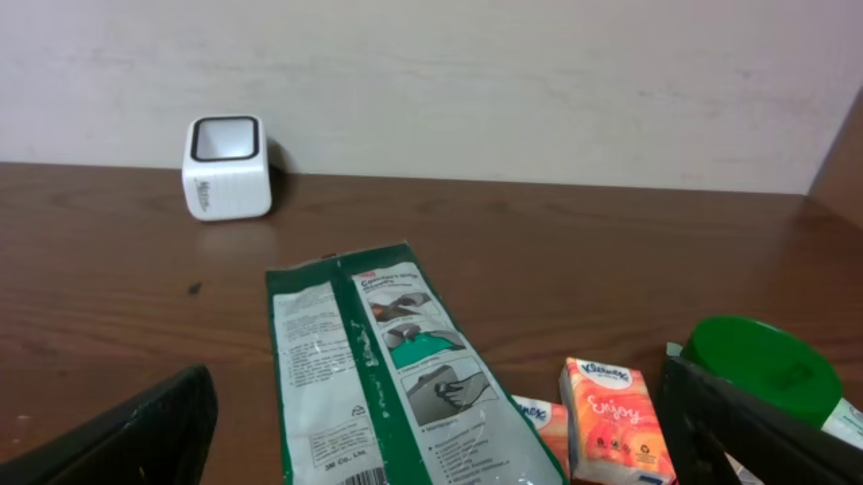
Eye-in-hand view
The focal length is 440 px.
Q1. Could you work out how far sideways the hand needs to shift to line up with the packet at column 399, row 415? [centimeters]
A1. 1.7 cm left

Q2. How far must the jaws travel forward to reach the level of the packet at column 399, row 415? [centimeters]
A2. 11.5 cm

